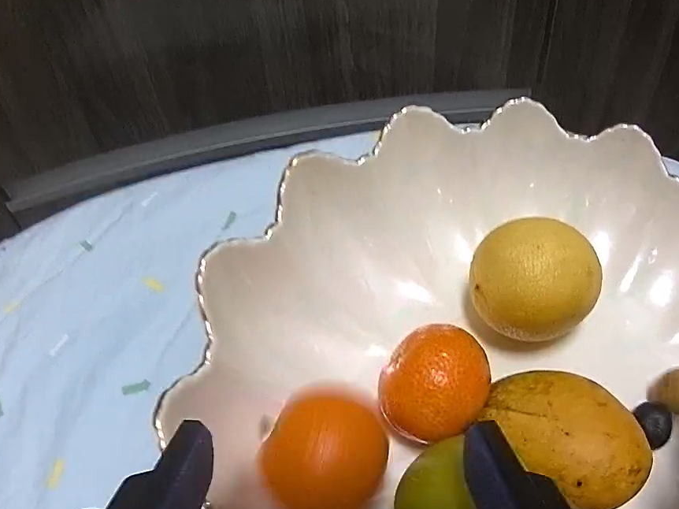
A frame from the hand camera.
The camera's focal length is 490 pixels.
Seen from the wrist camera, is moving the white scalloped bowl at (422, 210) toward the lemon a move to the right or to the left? Right
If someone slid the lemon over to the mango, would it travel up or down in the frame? Down
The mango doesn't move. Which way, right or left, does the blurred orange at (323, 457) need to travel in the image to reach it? Right
